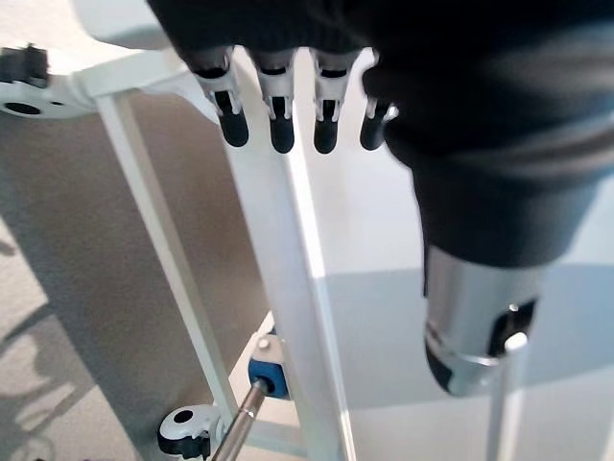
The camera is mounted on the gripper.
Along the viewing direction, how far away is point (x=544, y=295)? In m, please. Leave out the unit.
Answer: 0.189
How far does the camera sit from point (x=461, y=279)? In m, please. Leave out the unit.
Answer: 0.065
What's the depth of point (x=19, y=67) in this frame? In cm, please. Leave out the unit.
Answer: 37.5
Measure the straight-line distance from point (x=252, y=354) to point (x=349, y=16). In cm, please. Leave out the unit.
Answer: 36.0
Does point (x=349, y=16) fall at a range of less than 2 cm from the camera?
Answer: nope
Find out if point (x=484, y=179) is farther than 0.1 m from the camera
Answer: nope
